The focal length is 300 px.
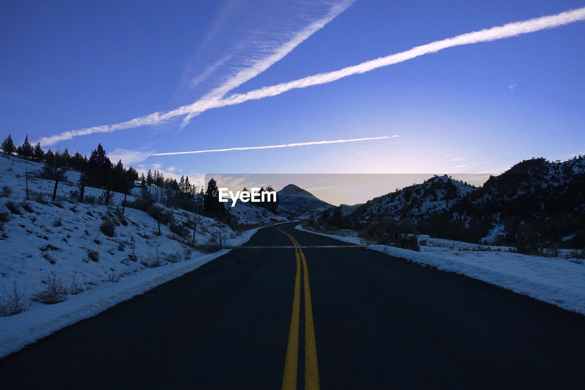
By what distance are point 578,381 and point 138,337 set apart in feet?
16.6

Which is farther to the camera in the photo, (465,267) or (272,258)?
(272,258)

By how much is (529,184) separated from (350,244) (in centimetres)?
2563

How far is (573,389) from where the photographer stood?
2.69 metres

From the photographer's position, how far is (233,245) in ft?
68.2

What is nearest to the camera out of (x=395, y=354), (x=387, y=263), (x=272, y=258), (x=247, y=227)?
(x=395, y=354)

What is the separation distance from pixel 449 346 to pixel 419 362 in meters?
0.69

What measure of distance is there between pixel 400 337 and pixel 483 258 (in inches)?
359

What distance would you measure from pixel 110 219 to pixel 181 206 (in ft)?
102

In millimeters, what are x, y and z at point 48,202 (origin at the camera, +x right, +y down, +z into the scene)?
(-9590, 287, 11656)

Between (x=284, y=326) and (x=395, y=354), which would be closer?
(x=395, y=354)

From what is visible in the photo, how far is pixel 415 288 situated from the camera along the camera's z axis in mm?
6859

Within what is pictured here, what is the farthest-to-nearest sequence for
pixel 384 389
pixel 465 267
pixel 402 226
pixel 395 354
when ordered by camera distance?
pixel 402 226 → pixel 465 267 → pixel 395 354 → pixel 384 389

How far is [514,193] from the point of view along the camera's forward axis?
3334cm

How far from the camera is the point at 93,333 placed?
438 cm

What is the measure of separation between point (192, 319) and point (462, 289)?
574cm

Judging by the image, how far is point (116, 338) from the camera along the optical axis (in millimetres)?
4156

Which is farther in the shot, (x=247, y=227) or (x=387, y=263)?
(x=247, y=227)

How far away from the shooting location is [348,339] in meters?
3.92

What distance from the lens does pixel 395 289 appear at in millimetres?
6852

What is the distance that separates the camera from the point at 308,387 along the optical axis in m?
2.77

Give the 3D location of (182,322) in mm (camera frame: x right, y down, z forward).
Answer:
(-1784, 2063, 4820)

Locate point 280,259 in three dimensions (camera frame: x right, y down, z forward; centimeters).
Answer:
(-52, 279, 1287)
